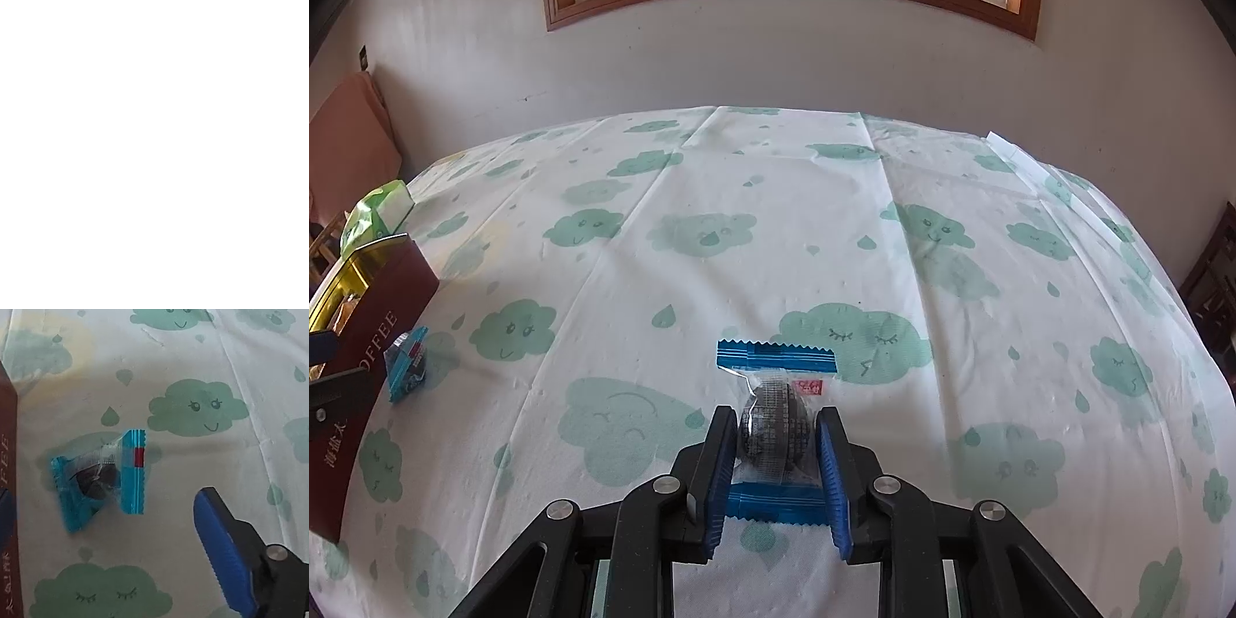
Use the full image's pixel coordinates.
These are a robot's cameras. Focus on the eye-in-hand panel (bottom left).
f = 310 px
From the lens, point (48,537) is about 16.1 centimeters away.
Looking at the open rectangular tin seen at (3,472) and point (138,330), what sits nearer the lens is the open rectangular tin seen at (3,472).
In this image, the depth of point (138,547) is roughly 16.4 centimeters.
The vector from point (138,547) to the open rectangular tin seen at (3,472) has a length of 8.3 centimeters.
The distance from the camera to point (147,458) is 18.3 centimeters.
Relative to the camera, point (41,336) sits at a depth of 21.3 centimeters.
Relative to the camera, point (281,598) sits at a depth of 6.1 centimeters.
The straight-line distance between point (41,336) and point (138,330) is 7.8 centimeters.
